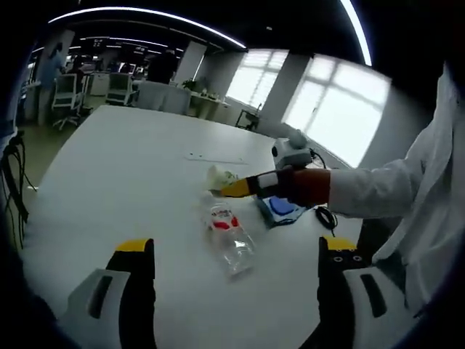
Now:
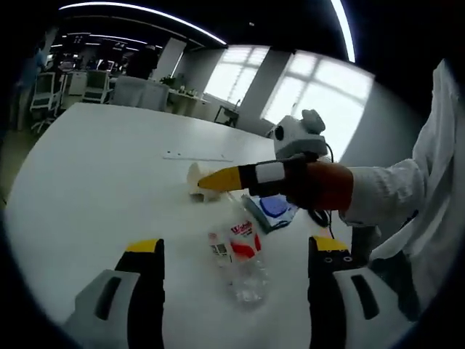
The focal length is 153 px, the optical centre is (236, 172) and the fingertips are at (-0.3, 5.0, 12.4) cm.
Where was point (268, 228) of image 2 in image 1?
[272, 223]
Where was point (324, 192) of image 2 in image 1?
[307, 191]
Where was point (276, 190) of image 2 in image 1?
[272, 192]
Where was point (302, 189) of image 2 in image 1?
[291, 190]
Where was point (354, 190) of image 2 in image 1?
[332, 188]
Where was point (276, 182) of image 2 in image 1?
[273, 186]
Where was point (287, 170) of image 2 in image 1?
[279, 178]
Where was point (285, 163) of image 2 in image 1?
[278, 173]
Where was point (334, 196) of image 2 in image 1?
[315, 194]
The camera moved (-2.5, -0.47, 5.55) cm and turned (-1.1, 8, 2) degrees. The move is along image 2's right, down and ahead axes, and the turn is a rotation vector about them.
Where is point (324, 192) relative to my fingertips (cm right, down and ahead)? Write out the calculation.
Same point in image 1: (307, 191)
Lens distortion: too large to triangulate
Depth ≈ 17.7 cm
Right of the camera ≈ 11.5 cm
Down from the camera ≈ 2.6 cm
Offset = (right, down, depth) - fingertips = (11.5, 2.6, 17.7) - (-0.3, 5.0, 12.4) = (11.8, -2.4, 5.3) cm
Between the fingers? no
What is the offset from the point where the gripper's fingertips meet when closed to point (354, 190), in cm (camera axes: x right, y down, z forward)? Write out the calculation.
Same point in image 1: (332, 188)
Lens distortion: too large to triangulate
Depth ≈ 16.4 cm
Right of the camera ≈ 16.3 cm
Down from the camera ≈ 2.4 cm
Offset = (right, down, depth) - fingertips = (16.3, 2.4, 16.4) - (-0.3, 5.0, 12.4) = (16.6, -2.6, 4.0) cm
Between the fingers? no
